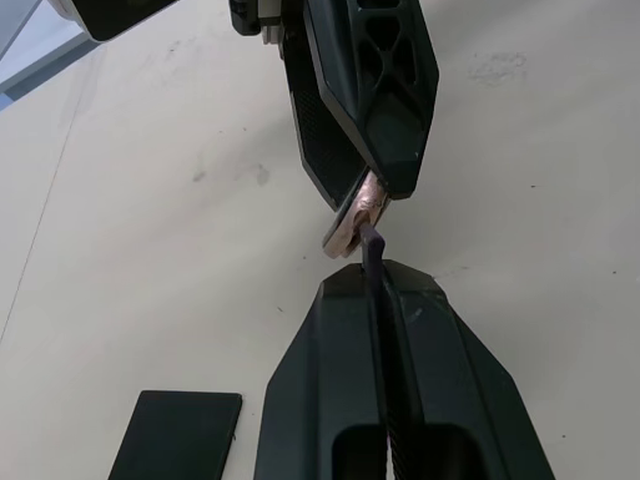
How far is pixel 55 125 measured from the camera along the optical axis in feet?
1.775

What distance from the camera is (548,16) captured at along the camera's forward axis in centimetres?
24.6

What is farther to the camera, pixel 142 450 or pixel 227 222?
pixel 227 222

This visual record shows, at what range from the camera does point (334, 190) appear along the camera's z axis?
15.2 centimetres

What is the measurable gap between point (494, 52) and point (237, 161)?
16.1 centimetres

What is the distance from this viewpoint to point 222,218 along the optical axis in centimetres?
27.7

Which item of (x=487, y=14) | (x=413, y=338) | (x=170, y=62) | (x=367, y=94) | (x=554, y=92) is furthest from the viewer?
(x=170, y=62)

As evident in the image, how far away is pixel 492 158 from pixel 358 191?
0.109 m

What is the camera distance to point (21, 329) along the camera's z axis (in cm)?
31.7

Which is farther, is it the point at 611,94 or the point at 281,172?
the point at 281,172

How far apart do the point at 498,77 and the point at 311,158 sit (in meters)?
0.127

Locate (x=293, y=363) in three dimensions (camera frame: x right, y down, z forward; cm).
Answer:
(-0.4, 1.7, 7.0)

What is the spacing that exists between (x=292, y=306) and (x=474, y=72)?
15.0cm

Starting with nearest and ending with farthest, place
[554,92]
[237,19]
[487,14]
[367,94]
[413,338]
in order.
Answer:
[413,338] → [367,94] → [237,19] → [554,92] → [487,14]

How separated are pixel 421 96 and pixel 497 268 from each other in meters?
0.086

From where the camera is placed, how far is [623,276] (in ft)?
0.499

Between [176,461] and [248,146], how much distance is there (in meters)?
0.187

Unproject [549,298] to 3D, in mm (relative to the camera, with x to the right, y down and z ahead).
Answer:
(75, 19, 159)

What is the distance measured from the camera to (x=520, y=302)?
0.535ft

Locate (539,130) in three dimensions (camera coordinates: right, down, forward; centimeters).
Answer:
(9.3, -4.7, 20.5)

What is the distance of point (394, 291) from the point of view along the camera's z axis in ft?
0.257

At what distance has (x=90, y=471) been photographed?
0.216 metres

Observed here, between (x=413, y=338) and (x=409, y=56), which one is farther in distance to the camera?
(x=409, y=56)
